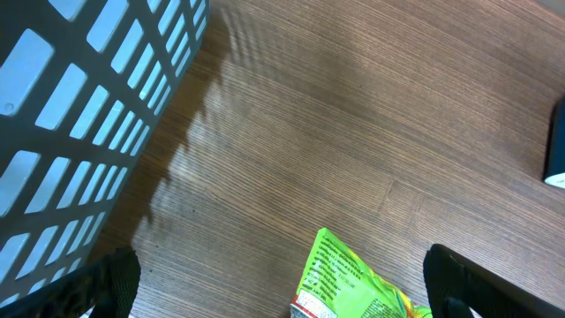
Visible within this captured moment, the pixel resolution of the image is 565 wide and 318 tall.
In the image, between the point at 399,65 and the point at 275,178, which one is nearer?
the point at 275,178

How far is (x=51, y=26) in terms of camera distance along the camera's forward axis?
91mm

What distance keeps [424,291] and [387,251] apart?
54 mm

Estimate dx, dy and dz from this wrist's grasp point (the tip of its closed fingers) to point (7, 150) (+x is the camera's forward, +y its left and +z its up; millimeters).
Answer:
(1, 93, 37)

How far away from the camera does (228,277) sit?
266 mm

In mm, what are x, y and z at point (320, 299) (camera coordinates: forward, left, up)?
(239, -30, -116)

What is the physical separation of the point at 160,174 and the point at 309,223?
0.494 feet

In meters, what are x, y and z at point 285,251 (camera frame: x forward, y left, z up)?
(0.275, -0.002, -0.088)

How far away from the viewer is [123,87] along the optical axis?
155 mm

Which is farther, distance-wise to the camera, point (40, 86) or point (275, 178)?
point (275, 178)

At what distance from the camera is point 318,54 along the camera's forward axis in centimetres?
30.6

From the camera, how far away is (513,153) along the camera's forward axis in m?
0.317

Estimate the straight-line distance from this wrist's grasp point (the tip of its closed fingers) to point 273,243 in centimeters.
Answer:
18.6

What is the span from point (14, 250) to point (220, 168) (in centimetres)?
16.6

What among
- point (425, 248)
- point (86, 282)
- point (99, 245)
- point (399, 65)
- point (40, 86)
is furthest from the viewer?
point (399, 65)

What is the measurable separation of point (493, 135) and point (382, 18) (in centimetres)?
18.1

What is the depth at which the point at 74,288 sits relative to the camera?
67 mm

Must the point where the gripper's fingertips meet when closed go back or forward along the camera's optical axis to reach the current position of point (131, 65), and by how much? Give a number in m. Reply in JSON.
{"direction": "forward", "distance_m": 0.059}

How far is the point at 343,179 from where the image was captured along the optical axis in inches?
11.46

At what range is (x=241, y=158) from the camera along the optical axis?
0.282 m

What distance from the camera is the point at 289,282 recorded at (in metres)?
0.272

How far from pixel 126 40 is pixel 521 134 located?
0.392 meters

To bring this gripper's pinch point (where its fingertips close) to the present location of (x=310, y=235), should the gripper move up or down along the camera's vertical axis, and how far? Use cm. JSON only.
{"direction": "down", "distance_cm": 4.0}

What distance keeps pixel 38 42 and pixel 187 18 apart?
129mm

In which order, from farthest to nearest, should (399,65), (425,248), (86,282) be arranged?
(399,65) > (425,248) > (86,282)

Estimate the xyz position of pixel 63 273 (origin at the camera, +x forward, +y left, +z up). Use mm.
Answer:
(191, 148, -76)

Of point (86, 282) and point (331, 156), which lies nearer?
point (86, 282)
